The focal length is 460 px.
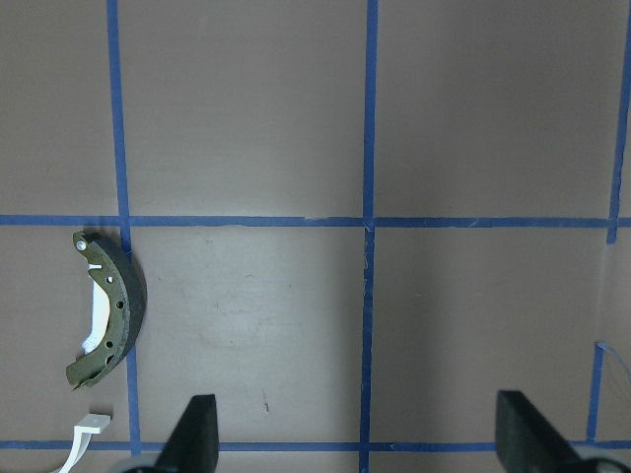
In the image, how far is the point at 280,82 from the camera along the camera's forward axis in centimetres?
43.0

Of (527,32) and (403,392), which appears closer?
(527,32)

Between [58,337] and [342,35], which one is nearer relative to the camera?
[342,35]

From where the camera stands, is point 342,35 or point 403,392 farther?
point 403,392

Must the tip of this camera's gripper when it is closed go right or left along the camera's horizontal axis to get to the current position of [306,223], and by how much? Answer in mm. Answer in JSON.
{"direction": "left", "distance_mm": 24}

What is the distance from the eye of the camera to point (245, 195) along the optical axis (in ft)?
1.458

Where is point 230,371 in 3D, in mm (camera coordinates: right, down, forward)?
(-90, 137, 470)

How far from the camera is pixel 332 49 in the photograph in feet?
1.397

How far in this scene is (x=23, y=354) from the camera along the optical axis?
0.465 m

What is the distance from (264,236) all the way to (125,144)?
0.159 m

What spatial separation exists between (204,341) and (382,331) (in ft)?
0.592

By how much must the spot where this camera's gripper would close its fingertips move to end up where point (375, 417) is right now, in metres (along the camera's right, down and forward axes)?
(0.047, 0.130, 0.318)

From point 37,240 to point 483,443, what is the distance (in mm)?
501

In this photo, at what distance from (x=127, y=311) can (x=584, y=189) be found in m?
0.456

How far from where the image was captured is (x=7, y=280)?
455 millimetres

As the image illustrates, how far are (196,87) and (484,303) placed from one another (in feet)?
1.153

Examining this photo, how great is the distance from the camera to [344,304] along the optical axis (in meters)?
0.460

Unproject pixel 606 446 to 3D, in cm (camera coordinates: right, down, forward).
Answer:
(30.8, 22.2, 48.4)

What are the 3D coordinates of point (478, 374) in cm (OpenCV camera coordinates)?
(16.6, 14.1, 47.2)

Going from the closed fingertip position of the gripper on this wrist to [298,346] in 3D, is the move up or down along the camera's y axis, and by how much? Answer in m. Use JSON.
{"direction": "down", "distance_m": 0.053}

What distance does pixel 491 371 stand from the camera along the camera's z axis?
18.56 inches

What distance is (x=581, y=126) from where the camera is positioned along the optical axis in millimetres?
437

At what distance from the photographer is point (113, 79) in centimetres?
42.8

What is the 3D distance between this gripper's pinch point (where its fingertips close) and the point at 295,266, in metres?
0.298

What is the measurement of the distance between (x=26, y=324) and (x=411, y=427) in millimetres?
409
